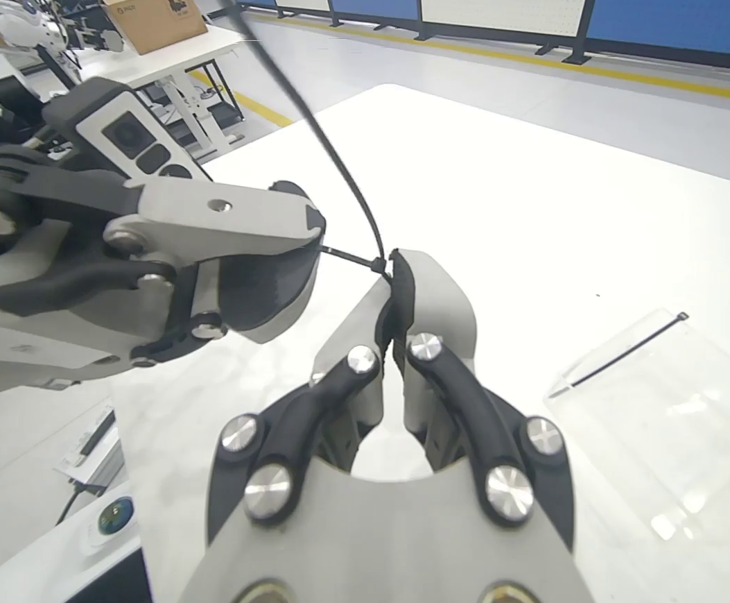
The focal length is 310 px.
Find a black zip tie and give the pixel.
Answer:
(340, 166)

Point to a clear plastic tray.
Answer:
(681,428)

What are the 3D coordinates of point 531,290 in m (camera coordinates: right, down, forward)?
(0.151, -0.010, 0.258)

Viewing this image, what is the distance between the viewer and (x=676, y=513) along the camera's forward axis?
16.0 centimetres

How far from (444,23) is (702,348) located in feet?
9.648

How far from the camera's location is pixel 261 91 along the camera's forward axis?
7.826 ft

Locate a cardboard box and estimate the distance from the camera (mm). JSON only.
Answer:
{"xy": [157, 10], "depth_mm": 1230}

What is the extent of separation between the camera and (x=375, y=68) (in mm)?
2142

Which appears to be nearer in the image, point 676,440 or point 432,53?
point 676,440

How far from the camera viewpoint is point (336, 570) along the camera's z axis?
55 mm

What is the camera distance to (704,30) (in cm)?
110.7

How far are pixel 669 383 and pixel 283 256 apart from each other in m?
0.260

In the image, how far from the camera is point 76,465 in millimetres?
946

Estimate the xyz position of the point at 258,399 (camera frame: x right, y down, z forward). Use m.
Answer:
(-0.081, 0.076, 0.274)

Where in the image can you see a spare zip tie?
[620, 357]

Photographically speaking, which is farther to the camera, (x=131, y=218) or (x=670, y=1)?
(x=670, y=1)

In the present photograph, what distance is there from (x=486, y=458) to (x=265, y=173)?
49.3cm

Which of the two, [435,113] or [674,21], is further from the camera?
[674,21]

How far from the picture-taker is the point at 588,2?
1.372 meters

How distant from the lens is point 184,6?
1.265 metres
